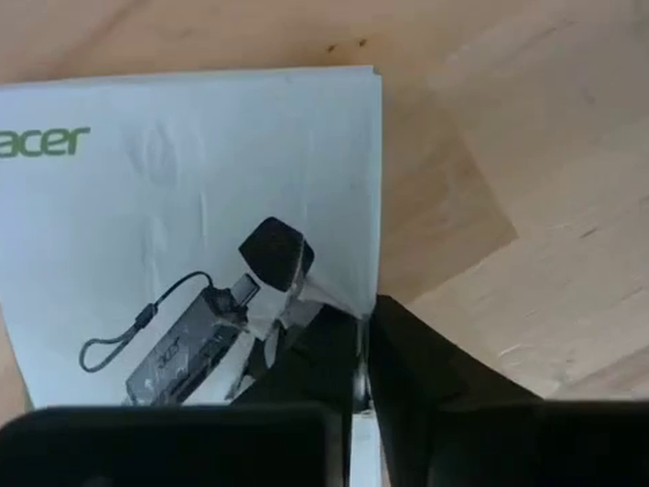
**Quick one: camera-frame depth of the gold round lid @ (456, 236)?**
Can't see any gold round lid

